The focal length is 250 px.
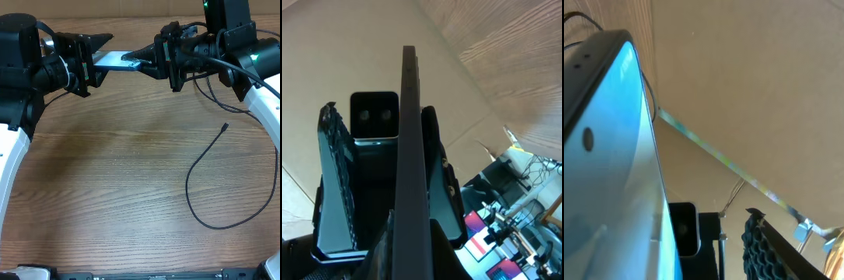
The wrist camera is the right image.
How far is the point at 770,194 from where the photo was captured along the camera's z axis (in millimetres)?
1056

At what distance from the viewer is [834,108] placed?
51.2 cm

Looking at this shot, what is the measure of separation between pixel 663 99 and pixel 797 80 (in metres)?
0.55

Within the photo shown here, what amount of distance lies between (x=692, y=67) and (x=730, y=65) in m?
0.13

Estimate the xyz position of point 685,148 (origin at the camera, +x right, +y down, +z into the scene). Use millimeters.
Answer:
(-79, 38, 1063)

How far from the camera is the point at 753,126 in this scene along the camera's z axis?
73.0 centimetres

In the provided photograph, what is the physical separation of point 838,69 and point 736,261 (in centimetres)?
76.6

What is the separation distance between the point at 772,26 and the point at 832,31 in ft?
0.32

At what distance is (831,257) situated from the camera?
101.9 centimetres

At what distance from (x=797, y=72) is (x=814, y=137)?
19.1 cm

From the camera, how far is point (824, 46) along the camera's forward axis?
0.42m

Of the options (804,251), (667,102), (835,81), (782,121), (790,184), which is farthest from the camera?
(804,251)

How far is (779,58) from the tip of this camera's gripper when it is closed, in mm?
460

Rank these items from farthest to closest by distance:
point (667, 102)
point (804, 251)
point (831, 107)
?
point (804, 251) → point (667, 102) → point (831, 107)

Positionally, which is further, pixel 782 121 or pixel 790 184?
pixel 790 184

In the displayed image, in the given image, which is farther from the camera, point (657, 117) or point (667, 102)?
point (657, 117)

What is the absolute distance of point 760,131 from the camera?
730 mm

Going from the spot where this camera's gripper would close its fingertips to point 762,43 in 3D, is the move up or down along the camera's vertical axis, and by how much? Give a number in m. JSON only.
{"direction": "up", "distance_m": 0.214}

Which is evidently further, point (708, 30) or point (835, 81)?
point (708, 30)

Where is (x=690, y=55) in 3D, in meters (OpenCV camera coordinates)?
(-0.033, -0.210, 0.630)

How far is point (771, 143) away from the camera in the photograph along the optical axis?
2.446 feet

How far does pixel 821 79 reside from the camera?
18.72 inches

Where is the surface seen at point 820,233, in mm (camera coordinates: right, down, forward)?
(462, 375, 1044)

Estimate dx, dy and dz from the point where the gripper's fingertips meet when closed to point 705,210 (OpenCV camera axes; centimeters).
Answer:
(1.1, 24.0, 89.4)

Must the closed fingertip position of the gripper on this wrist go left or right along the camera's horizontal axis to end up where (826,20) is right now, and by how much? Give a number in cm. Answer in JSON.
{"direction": "right", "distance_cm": 18.8}

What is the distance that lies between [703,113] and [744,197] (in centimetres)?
41.2

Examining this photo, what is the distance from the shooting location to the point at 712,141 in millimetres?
993
